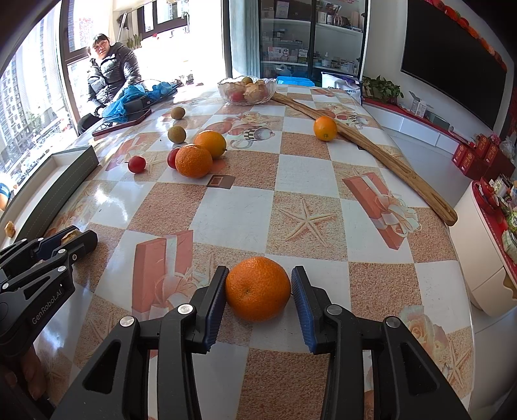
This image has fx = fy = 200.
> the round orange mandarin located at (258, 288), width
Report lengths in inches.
Looks like 1.4 inches.
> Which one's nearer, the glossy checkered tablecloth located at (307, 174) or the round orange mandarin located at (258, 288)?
Looks like the round orange mandarin.
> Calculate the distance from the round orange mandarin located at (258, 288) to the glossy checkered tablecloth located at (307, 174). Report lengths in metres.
Straight line: 0.142 metres.
